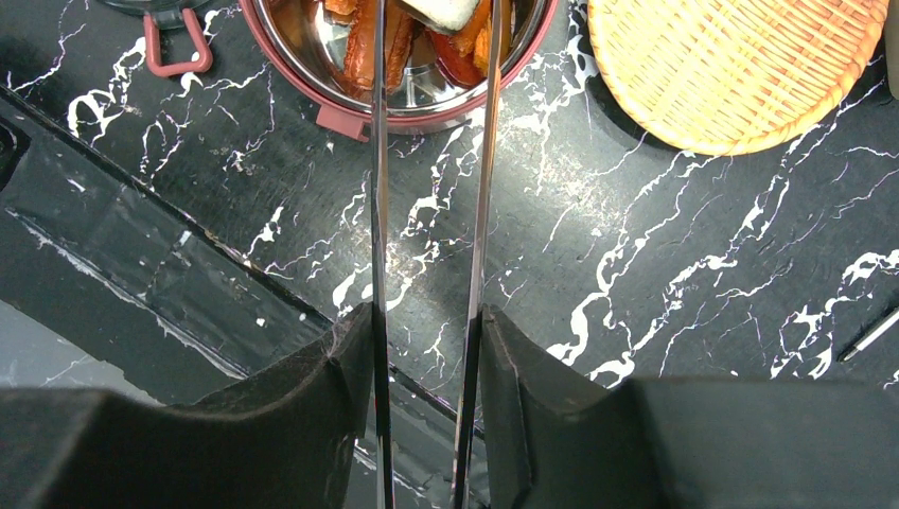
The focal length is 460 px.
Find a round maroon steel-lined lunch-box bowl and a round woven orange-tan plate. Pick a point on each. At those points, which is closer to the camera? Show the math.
Round maroon steel-lined lunch-box bowl: at (432, 111), depth ≈ 21.0 cm
Round woven orange-tan plate: at (728, 71), depth ≈ 28.6 cm
Compare the depths: 21.0 < 28.6
Closer to the camera: round maroon steel-lined lunch-box bowl
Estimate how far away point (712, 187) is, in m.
0.311
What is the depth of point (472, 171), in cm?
30.6
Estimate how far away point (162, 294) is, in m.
0.319
